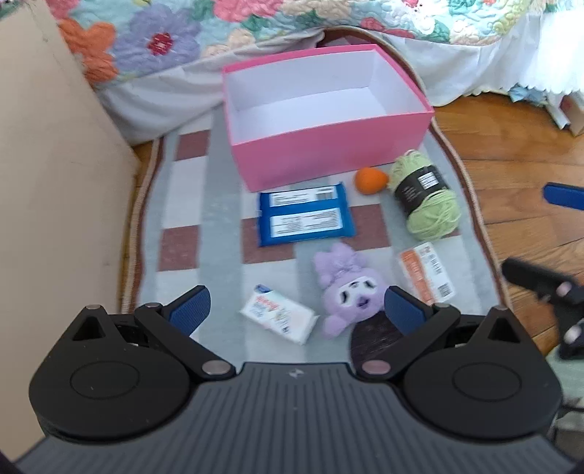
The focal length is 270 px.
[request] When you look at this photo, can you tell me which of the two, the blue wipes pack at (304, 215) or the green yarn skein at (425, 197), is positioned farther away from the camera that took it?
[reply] The blue wipes pack.
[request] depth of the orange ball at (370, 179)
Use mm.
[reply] 367 mm.
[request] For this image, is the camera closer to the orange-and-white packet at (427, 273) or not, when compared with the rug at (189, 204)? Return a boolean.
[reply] True
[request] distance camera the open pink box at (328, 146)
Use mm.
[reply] 345 mm.
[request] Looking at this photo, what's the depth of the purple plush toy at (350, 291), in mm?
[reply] 294 mm.
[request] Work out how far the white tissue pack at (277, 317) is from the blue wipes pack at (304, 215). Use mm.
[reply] 138 mm.
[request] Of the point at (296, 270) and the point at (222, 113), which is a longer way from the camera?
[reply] The point at (222, 113).
